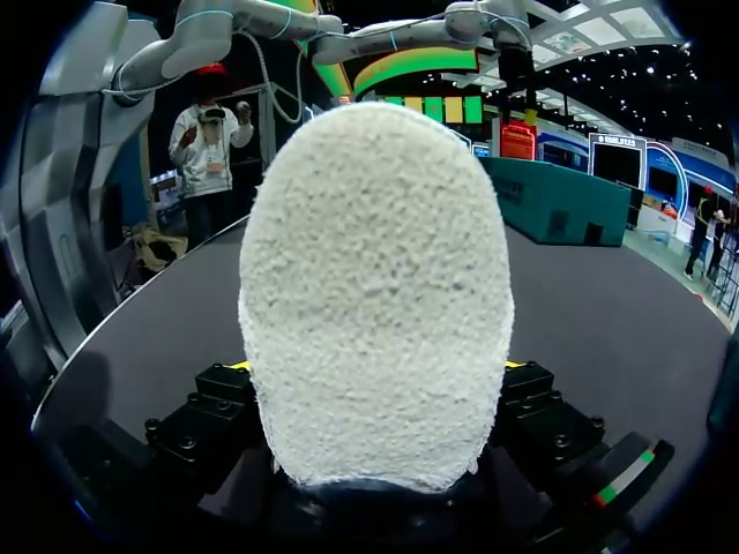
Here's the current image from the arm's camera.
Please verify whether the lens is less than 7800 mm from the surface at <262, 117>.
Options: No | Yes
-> Yes
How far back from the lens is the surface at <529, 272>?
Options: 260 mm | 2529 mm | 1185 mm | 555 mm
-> 260 mm
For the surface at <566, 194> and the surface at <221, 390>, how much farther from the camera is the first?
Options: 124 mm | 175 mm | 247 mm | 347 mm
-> 247 mm
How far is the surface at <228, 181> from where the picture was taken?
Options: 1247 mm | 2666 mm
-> 1247 mm
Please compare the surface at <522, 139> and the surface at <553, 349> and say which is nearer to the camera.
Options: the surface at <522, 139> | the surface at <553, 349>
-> the surface at <553, 349>
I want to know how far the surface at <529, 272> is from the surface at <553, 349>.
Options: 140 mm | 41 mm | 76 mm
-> 140 mm
